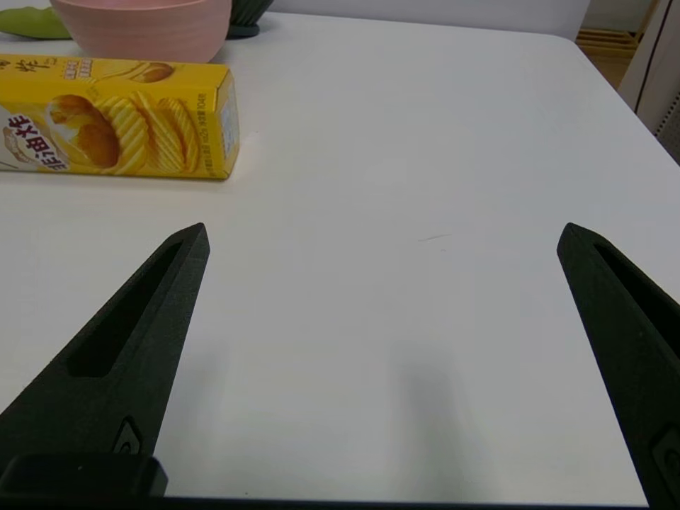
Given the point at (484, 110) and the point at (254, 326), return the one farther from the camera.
the point at (484, 110)
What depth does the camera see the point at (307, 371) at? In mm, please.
207 mm
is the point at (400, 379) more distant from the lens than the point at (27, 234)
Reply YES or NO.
NO
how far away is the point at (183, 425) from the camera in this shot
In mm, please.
182 mm
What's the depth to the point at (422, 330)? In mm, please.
229 mm
